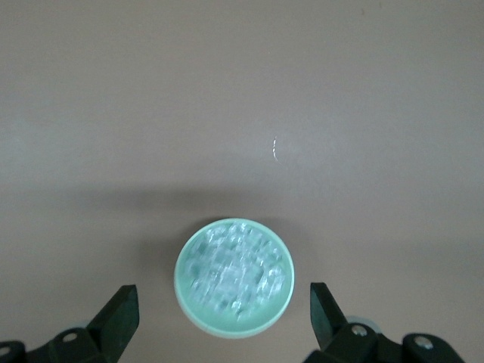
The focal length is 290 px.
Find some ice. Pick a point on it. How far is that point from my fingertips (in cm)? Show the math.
Where the fingertips would meet: pixel (224, 289), depth: about 16.4 cm
Ice: pixel (236, 272), depth: about 35.1 cm
Forward = object depth - fingertip depth = 35.1 - 16.4 = 18.7 cm
Right of the fingertips: about 0.2 cm
Down from the fingertips: about 4.8 cm
Distance = sqrt(forward^2 + right^2 + down^2) = sqrt(18.7^2 + 0.2^2 + 4.8^2) = 19.3 cm
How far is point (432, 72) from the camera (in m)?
0.373
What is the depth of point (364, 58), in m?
0.372
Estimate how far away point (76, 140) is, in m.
0.375
